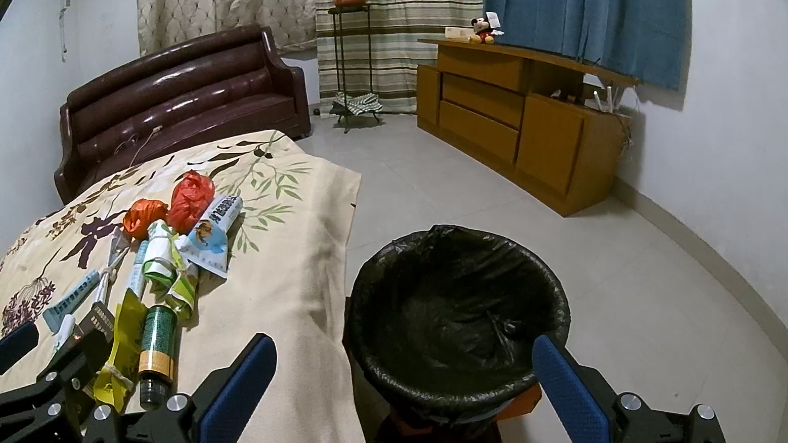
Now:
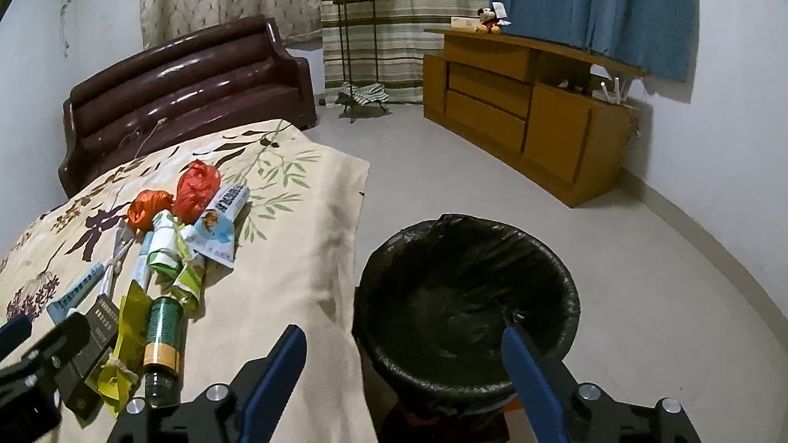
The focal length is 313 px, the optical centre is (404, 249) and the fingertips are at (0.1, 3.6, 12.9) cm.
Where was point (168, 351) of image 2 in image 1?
[163, 359]
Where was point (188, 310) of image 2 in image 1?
[182, 319]
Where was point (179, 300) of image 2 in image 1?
[173, 309]
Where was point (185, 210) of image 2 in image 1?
[180, 220]
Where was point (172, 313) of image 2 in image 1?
[166, 322]
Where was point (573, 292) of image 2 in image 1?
[563, 302]
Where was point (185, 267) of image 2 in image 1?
[179, 276]
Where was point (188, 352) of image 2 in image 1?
[183, 359]
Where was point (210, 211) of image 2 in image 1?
[204, 221]
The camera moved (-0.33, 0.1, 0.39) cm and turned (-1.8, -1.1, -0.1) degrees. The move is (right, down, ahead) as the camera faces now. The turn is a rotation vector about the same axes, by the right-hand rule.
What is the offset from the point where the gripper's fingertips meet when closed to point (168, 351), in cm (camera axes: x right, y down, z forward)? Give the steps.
Same point in image 1: (163, 359)
Lens distortion: too large to triangulate
Depth ≈ 13.6 cm
Right of the camera ≈ -13.7 cm
Down from the camera ≈ 5.9 cm
From the fingertips = (right, down, depth) − fingertips = (-13.7, 5.9, 13.6) − (0.1, 3.6, 12.9) = (-13.8, 2.3, 0.7) cm
Is that point where the fingertips would close? no
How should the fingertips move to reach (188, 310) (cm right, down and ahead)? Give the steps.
Same point in image 1: (182, 319)
Lens distortion: too large to triangulate
Depth ≈ 17.7 cm
Right of the camera ≈ -15.1 cm
Down from the camera ≈ 4.3 cm
From the fingertips = (right, down, depth) − fingertips = (-15.1, 4.3, 17.7) − (0.1, 3.6, 12.9) = (-15.2, 0.7, 4.8) cm
Is that point where the fingertips would close? no
